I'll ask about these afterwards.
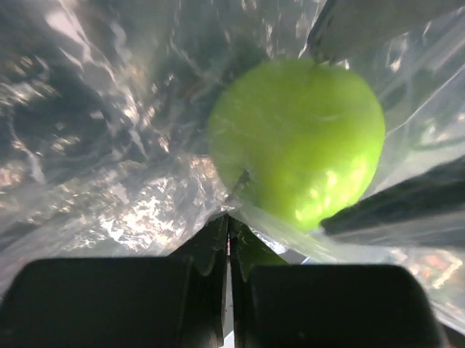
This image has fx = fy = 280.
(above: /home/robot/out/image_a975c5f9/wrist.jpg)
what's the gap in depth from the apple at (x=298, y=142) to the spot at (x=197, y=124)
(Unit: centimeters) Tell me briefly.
Looks like 2.8 centimeters.

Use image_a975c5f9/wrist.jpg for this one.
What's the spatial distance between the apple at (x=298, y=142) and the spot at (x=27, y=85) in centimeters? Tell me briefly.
10.4 centimeters or so.

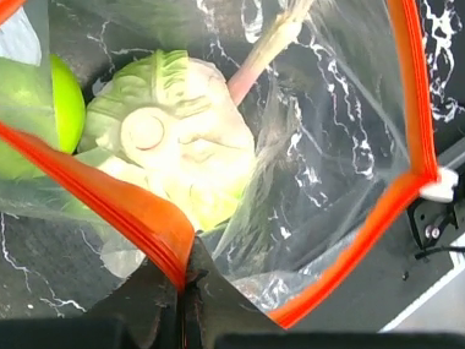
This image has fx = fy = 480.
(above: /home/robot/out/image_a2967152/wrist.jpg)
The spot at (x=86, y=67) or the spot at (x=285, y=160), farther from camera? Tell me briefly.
That would be the spot at (x=285, y=160).

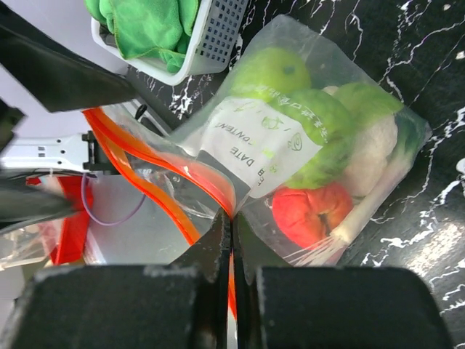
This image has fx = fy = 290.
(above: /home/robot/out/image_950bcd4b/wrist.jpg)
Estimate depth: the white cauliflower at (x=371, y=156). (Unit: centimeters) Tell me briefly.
Depth: 19.4 centimeters.

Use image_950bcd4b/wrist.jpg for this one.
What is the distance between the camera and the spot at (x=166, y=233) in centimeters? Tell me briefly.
Looks like 59.2 centimeters.

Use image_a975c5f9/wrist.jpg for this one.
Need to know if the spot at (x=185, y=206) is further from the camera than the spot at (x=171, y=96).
Yes.

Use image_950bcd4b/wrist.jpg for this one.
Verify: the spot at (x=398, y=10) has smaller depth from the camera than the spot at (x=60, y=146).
Yes.

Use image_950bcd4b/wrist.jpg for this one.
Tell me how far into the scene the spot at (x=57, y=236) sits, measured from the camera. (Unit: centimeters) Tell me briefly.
Approximately 88.2 centimeters.

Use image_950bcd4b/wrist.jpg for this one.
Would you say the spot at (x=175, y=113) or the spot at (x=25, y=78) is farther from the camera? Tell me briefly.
Probably the spot at (x=175, y=113).

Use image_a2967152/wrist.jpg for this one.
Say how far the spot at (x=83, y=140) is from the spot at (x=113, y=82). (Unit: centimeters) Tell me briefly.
It's about 4.7 centimeters.

